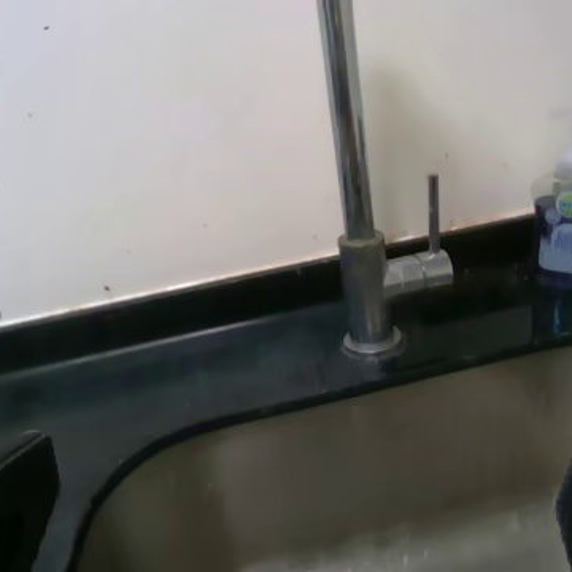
[INFO] the faucet at (350, 191) horizontal side vs hand: right
[INFO] tool tip to the faucet at (350, 191) along axis (millimetres): 323
